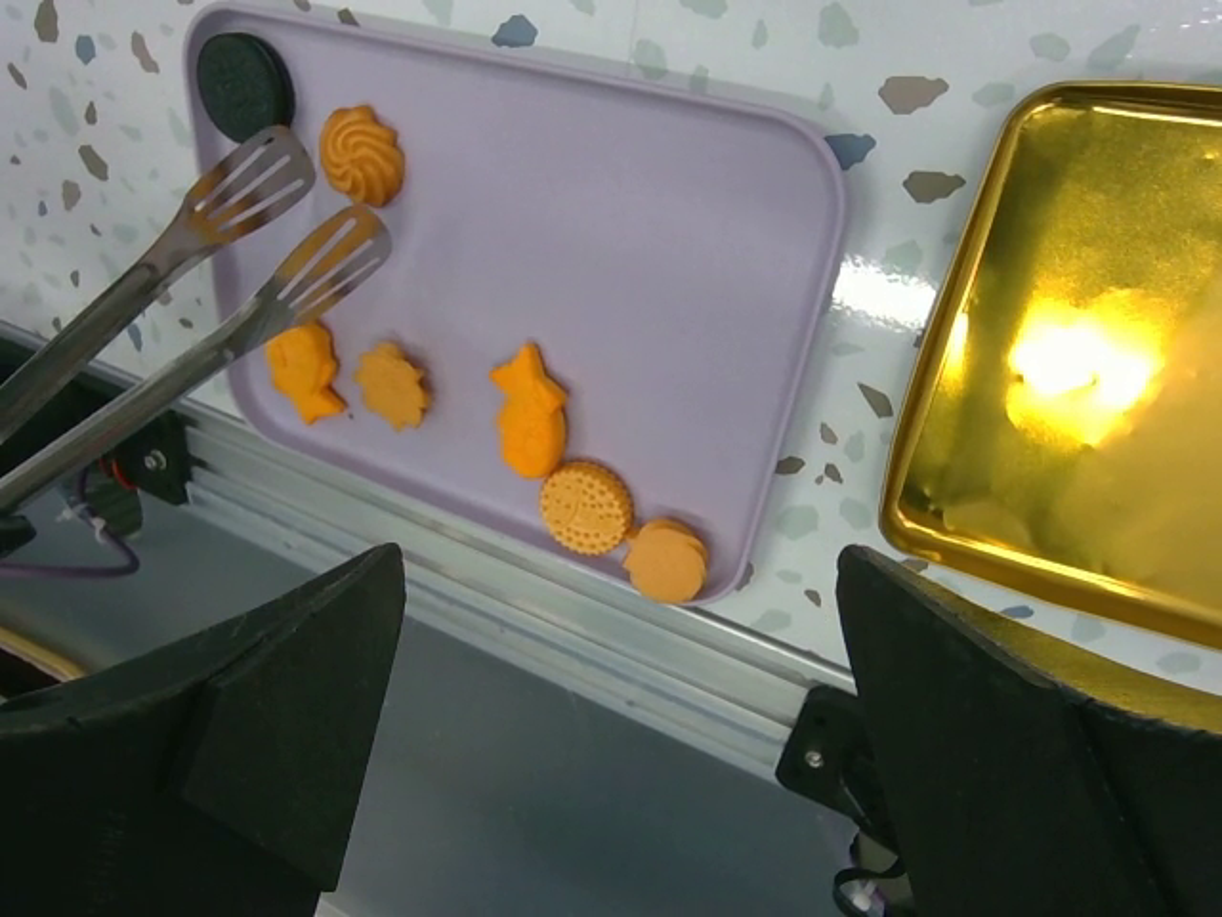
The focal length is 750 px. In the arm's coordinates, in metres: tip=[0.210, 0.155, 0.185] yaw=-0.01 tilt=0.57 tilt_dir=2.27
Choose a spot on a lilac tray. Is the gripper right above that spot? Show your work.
Lilac tray: at (646, 230)
Where the gripper would land: (797, 335)
Error right in the picture ≈ -0.063 m
Error up in the picture ≈ 0.036 m
Picture right, in the arm's axes = (cos(yaw), sin(yaw)) = (cos(-0.01), sin(-0.01)) = (1.000, -0.010)
Picture up, in the arm's axes = (-sin(yaw), cos(yaw)) = (0.010, 1.000)
Move = error right × picture right + error up × picture up = -0.063 × (1.000, -0.010) + 0.036 × (0.010, 1.000) = (-0.063, 0.037) m
Target = tip + move = (0.210, 0.155) + (-0.063, 0.037) = (0.147, 0.192) m
Distance to move = √((-0.063)² + 0.037²) = 0.073 m
Lined up (within 0.02 m)? 0.073 ≥ 0.02, so no
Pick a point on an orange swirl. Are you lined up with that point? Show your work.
Orange swirl: at (363, 157)
Where the gripper would land: (797, 335)
Error right in the picture ≈ -0.190 m
Error up in the picture ≈ 0.063 m
Picture right, in the arm's axes = (cos(yaw), sin(yaw)) = (cos(-0.01), sin(-0.01)) = (1.000, -0.010)
Picture up, in the arm's axes = (-sin(yaw), cos(yaw)) = (0.010, 1.000)
Move = error right × picture right + error up × picture up = -0.190 × (1.000, -0.010) + 0.063 × (0.010, 1.000) = (-0.189, 0.065) m
Target = tip + move = (0.210, 0.155) + (-0.189, 0.065) = (0.021, 0.220) m
Distance to move = √((-0.189)² + 0.065²) = 0.200 m
Lined up (within 0.02 m)? 0.200 ≥ 0.02, so no
